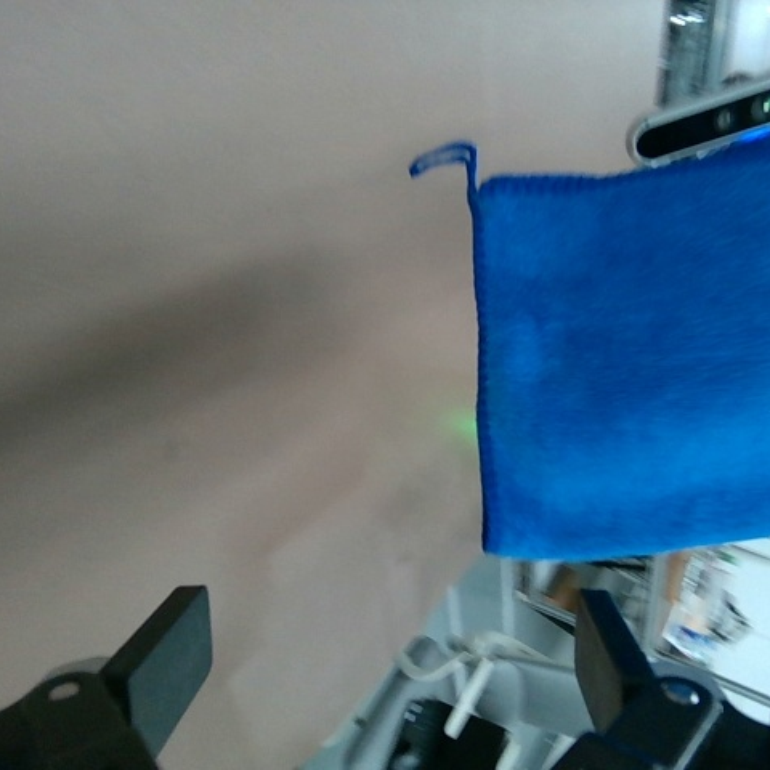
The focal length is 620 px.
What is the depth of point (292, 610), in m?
0.732
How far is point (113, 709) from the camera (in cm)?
10.5
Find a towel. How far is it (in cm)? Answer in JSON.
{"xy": [684, 344], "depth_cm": 19.5}
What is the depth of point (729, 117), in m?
0.303
